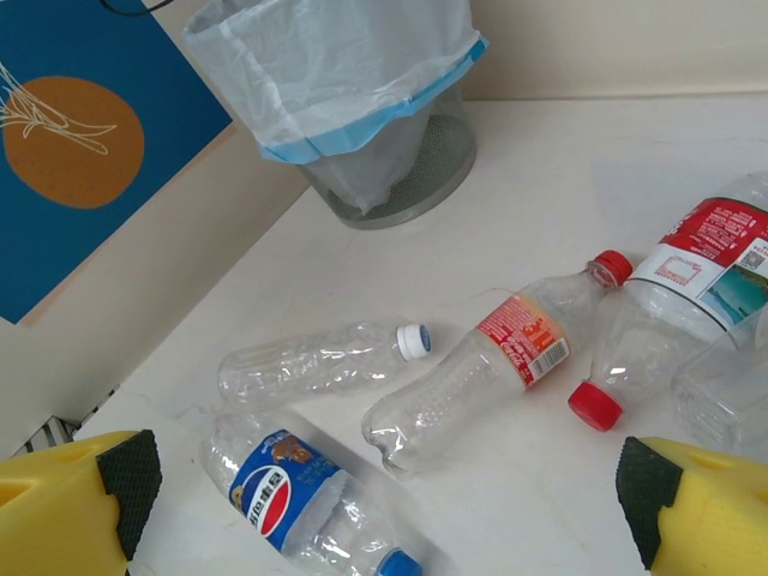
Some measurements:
A tight bounding box around the red-labelled bottle at pixel (492, 366) must grow to also include the Pepsi bottle at pixel (295, 505). Which side edge has to be pushed outward, the left or right one? left
With x increasing to the right across the image, is the x-coordinate of the red-labelled bottle at pixel (492, 366) greater than that of the Pepsi bottle at pixel (295, 505)? yes
